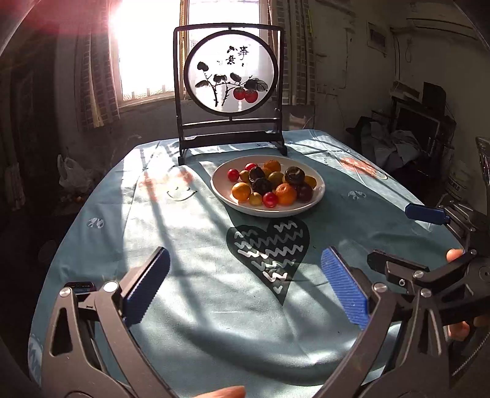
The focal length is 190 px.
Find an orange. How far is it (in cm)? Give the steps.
Position in the image: (286, 194)
Opposite edges: (283, 183), (289, 204)
Size in the image = sqrt((289 - 283)^2 + (204 - 183)^2) = 22 px
True size: about 4.4 cm
Distance = focal length * true size / size in the image = 190 * 4.4 / 22 = 38.0 cm
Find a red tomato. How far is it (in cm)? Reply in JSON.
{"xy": [269, 199], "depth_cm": 35.8}
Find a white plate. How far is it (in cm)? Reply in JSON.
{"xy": [222, 185], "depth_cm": 42.6}
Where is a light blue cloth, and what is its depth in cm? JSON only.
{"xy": [215, 328], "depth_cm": 18.5}
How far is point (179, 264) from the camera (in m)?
0.265
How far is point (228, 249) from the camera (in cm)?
29.8
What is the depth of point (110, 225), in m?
0.317
